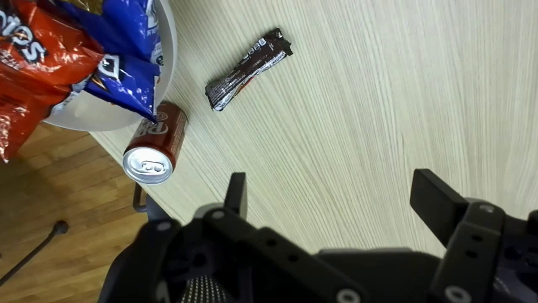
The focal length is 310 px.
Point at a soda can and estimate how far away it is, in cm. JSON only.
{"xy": [162, 136], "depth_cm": 35.4}
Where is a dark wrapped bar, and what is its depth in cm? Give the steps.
Position in the image: (248, 70)
Endpoints: (208, 100), (285, 38)
Size in pixels = √((285 - 208)² + (100 - 38)²) = 99 px
Physical size ≈ 12.1 cm
Distance from the camera = focal length · physical size / size in pixels = 310 · 12.1 / 99 = 37.9 cm
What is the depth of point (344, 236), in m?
0.593
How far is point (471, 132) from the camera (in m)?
0.462
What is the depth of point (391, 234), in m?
0.598
